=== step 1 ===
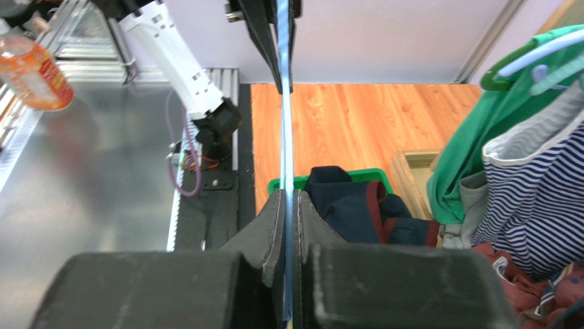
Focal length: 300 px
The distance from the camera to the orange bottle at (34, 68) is 0.612 meters.
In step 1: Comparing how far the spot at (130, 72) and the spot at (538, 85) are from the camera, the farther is the spot at (130, 72).
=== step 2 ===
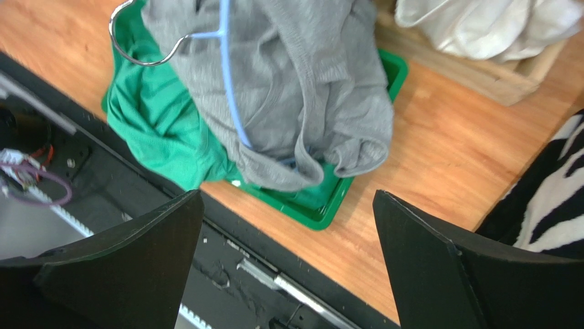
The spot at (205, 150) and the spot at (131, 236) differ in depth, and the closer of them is the spot at (131, 236).
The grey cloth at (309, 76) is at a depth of 0.310 meters.
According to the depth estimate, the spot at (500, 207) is 0.386 meters from the camera.
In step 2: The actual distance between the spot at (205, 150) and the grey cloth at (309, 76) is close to 0.141 meters.
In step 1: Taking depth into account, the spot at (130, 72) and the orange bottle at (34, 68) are 0.215 meters apart.
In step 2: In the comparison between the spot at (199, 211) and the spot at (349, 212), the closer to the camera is the spot at (199, 211).
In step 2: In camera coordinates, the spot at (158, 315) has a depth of 0.100 meters.
